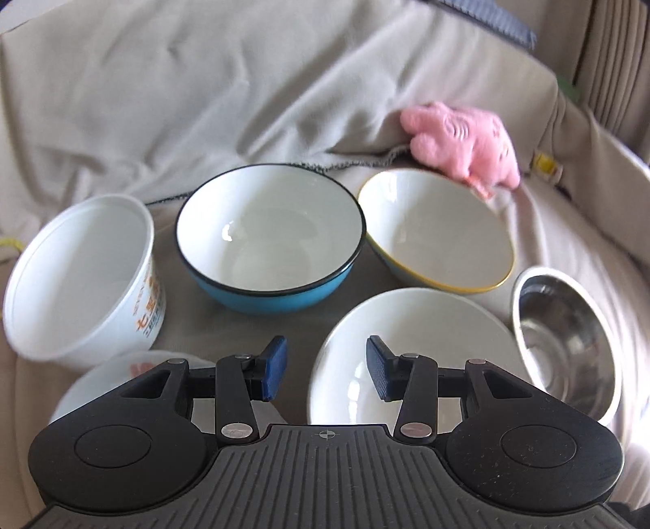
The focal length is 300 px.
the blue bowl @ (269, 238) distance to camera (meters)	0.282
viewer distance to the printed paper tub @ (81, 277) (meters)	0.199
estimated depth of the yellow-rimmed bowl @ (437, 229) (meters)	0.320
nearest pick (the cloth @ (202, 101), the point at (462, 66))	cloth @ (202, 101)
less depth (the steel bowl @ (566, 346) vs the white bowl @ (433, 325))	white bowl
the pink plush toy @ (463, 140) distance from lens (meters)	0.404
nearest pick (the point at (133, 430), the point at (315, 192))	point at (133, 430)
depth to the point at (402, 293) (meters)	0.195
